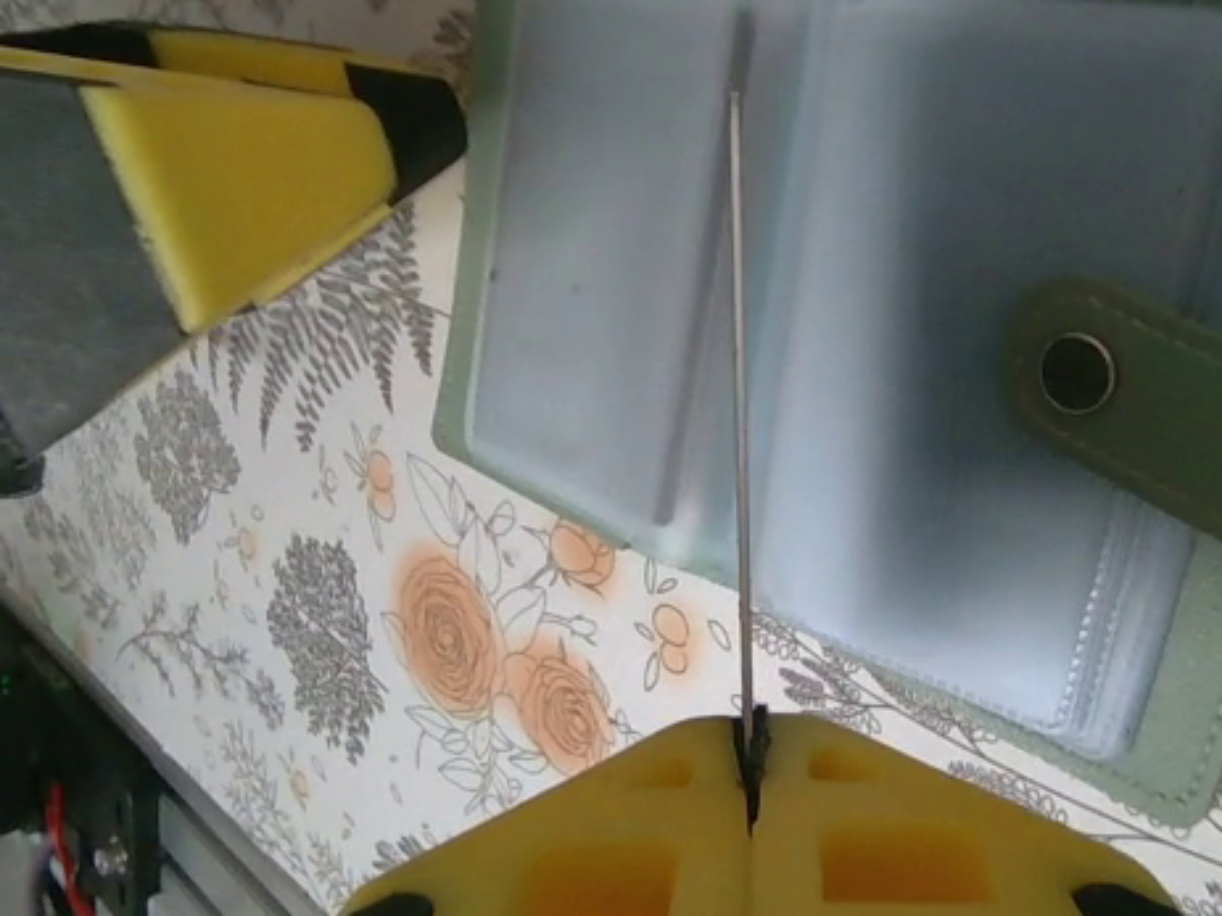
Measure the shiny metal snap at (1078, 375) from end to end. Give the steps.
Actual size ≈ 1.1 cm
Endpoints: (1078, 333), (1078, 415)
Size in pixels = 415 - 333 = 82 px
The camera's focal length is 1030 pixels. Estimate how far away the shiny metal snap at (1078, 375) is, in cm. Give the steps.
Distance = focal length × actual size / size in pixels = 1030 × 1.1 / 82 = 13.8 cm
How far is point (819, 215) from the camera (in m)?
0.16
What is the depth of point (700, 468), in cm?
18.5
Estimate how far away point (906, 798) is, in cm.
7.3
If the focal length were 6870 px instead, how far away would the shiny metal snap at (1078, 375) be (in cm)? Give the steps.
Distance = focal length × actual size / size in pixels = 6870 × 1.1 / 82 = 92.2 cm
